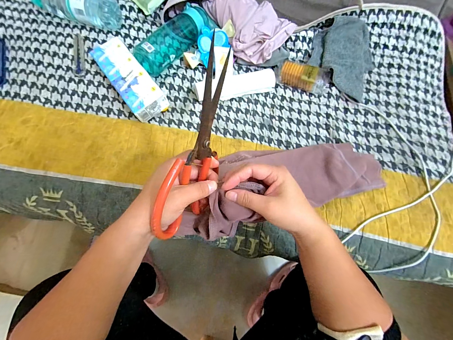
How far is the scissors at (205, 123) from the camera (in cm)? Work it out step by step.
Edge pixels: (231, 47), (164, 239)
Physical size across the view: about 24.0 cm
Apparent size = sqrt((231 - 164)^2 + (239 - 47)^2) = 203 px
Focal length: about 200 px
Depth = focal length * physical size / apparent size = 200 * 24.0 / 203 = 23.6 cm
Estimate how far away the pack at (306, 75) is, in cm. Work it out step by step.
Edge pixels: (278, 68), (328, 84)
Physical size across the view: about 12.9 cm
Apparent size = sqrt((328 - 278)^2 + (84 - 68)^2) = 52 px
Depth = focal length * physical size / apparent size = 200 * 12.9 / 52 = 49.6 cm
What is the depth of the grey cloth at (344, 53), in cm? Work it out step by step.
Edge pixels: (356, 17), (356, 101)
Physical size across the view: about 20.9 cm
Apparent size = 101 - 17 = 84 px
Depth = focal length * physical size / apparent size = 200 * 20.9 / 84 = 49.8 cm
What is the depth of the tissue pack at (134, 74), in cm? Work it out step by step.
Edge pixels: (104, 43), (157, 115)
Physical size across the view: about 19.5 cm
Apparent size = sqrt((157 - 104)^2 + (115 - 43)^2) = 89 px
Depth = focal length * physical size / apparent size = 200 * 19.5 / 89 = 43.8 cm
